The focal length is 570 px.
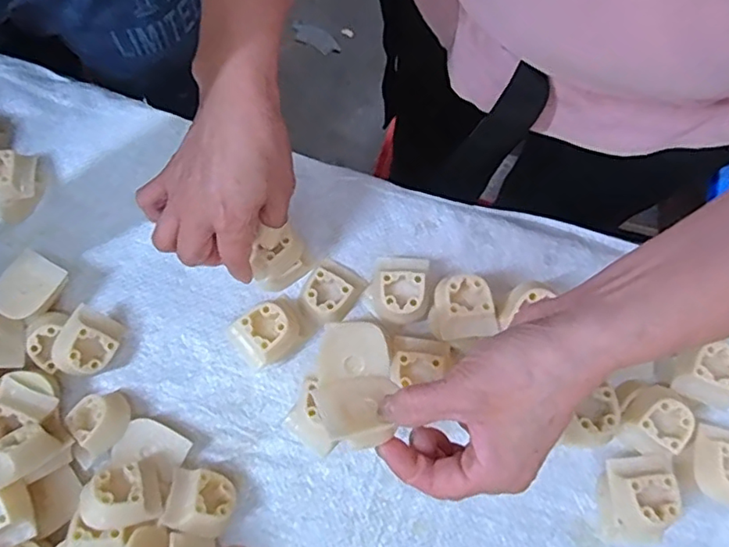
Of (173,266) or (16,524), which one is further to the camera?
(173,266)

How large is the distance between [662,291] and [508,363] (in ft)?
0.240

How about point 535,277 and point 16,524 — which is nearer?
point 16,524

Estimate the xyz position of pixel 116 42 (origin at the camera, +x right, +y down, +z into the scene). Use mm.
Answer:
(-207, -193, 466)

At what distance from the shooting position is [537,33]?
0.316 meters

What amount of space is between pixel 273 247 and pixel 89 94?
0.703ft

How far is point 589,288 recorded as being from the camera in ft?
0.924

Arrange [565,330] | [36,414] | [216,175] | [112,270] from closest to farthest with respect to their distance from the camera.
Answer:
[565,330], [216,175], [36,414], [112,270]

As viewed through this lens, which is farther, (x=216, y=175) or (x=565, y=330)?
(x=216, y=175)

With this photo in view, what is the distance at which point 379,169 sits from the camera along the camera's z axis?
110.4 centimetres

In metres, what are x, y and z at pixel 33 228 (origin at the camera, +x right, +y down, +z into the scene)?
(-0.254, -0.035, 0.425)

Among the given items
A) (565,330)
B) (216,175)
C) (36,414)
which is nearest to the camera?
(565,330)

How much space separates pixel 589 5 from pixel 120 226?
344 mm

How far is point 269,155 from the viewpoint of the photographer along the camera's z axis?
0.338 metres

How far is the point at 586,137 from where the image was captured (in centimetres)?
41.7

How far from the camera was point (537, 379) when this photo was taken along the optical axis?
0.254 metres

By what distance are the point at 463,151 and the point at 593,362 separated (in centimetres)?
23.7

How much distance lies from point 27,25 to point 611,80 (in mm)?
450

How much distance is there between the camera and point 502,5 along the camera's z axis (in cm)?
30.3

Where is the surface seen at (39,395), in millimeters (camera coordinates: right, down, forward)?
(-218, 82, 372)

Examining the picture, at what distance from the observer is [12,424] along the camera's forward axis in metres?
0.371

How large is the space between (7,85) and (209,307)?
259 millimetres

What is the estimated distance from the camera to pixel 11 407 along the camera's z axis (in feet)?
1.190
